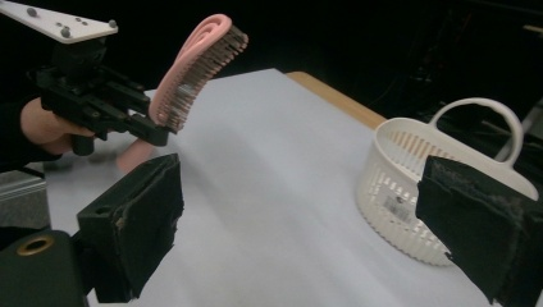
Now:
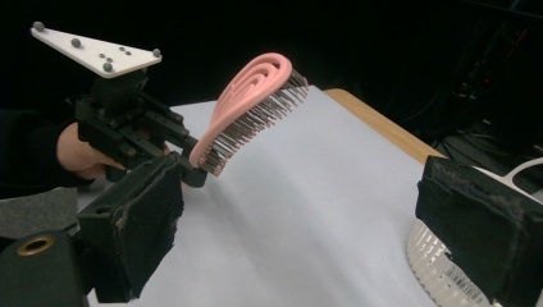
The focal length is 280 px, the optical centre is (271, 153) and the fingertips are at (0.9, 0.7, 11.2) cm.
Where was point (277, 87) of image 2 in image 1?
[219, 37]
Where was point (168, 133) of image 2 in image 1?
[130, 101]
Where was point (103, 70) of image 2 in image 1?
[60, 36]
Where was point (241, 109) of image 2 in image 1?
[188, 56]
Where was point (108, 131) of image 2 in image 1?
[71, 97]
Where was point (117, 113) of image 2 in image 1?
[79, 81]
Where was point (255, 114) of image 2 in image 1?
[205, 58]
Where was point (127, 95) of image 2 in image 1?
[87, 64]
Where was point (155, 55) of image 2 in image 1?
[111, 26]
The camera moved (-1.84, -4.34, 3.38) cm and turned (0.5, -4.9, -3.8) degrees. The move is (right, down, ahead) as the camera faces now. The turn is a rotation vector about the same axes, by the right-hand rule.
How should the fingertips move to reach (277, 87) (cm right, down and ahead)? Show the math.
Match in image 1: (219, 37)
Lens distortion: small
Corrected for the turn = (219, 37) rotated by (-0.5, 4.9, 3.8) degrees = (251, 39)
Disparity in y = 39 − 87 = -48 px
Pixels from centre = 39 − 153 = -114 px
Depth = (focal length × move down − pixels from centre × move ahead) / disparity = (280 × (-4.34) − (-114) × 3.38) / (-48) = (-1215.2 − (-385.32)) / (-48) = -829.88 / (-48) = 17.3 cm
Right of the camera = (x − centre x) × depth / focal length = (277 − 271) × 17.3 / 280 = 0.4 cm
Down from the camera = (y − centre y) × depth / focal length = (87 − 153) × 17.3 / 280 = -4.1 cm
From the fingertips = (right, down, depth) − fingertips = (0.4, -4.1, 17.3) − (0.9, 0.7, 11.2) = (-0.5, -4.8, 6.1) cm
If I closed now, would that point be between the fingertips? no
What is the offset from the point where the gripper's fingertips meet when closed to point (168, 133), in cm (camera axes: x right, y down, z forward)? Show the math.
Match in image 1: (130, 101)
Lens distortion: small
Corrected for the turn = (130, 101) rotated by (-0.5, 4.9, 3.8) degrees = (163, 97)
Disparity in y = 97 − 133 = -36 px
Pixels from centre = 97 − 153 = -56 px
Depth = (focal length × move down − pixels from centre × move ahead) / disparity = (280 × (-4.34) − (-56) × 3.38) / (-36) = (-1215.2 − (-189.28)) / (-36) = -1025.92 / (-36) = 28.5 cm
Right of the camera = (x − centre x) × depth / focal length = (168 − 271) × 28.5 / 280 = -10.5 cm
Down from the camera = (y − centre y) × depth / focal length = (133 − 153) × 28.5 / 280 = -2.0 cm
From the fingertips = (right, down, depth) − fingertips = (-10.5, -2.0, 28.5) − (0.9, 0.7, 11.2) = (-11.4, -2.7, 17.3) cm
If I closed now, would that point be between the fingertips? no
